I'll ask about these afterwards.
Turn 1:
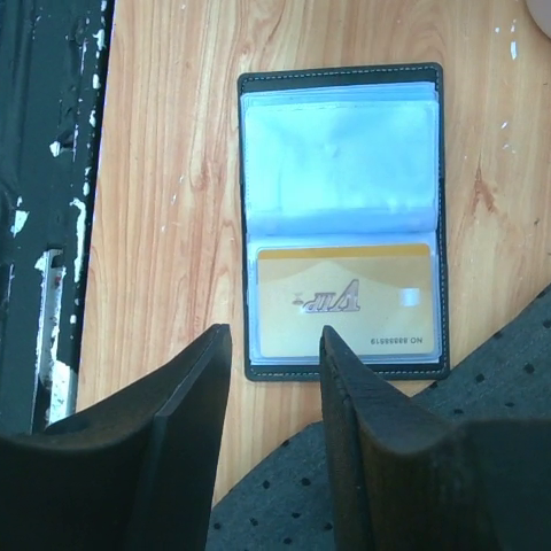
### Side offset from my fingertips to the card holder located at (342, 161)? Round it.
3 centimeters to the right.

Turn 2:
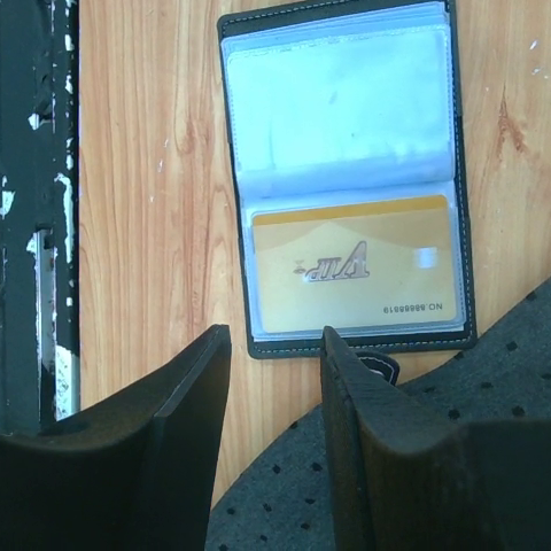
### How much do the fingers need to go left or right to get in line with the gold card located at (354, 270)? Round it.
3 centimeters to the right.

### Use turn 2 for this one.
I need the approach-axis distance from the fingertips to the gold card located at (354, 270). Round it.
Around 6 centimeters.

